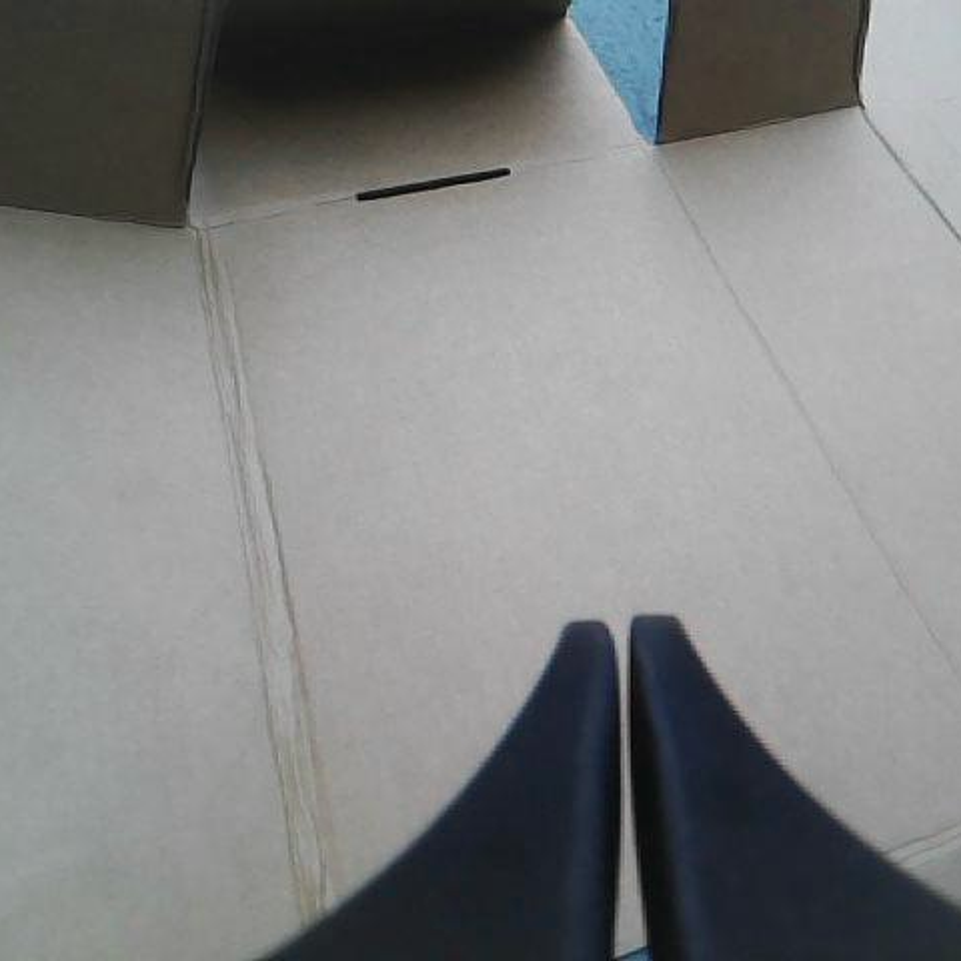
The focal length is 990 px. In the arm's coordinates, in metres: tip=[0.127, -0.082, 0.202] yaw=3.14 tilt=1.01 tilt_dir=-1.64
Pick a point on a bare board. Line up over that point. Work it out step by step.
Bare board: at (503, 403)
Where the gripper would land: (568, 929)
Error right in the image ~ -0.023 m
Error up in the image ~ 0.158 m
Image right, in the arm's axes = (cos(yaw), sin(yaw)) = (cos(3.14), sin(3.14)) = (-1.000, 0.002)
Image up, in the arm's axes = (-sin(yaw), cos(yaw)) = (-0.002, -1.000)
Move = error right * image right + error up * image up = -0.023 * (-1.000, 0.002) + 0.158 * (-0.002, -1.000) = (0.023, -0.158) m
Goal = tip + move = (0.127, -0.082) + (0.023, -0.158) = (0.150, -0.240) m
Length of the move = sqrt(0.023**2 + (-0.158)**2) = 0.160 m
Lined up before moving (within 0.02 m)? 0.160 >= 0.02, so no
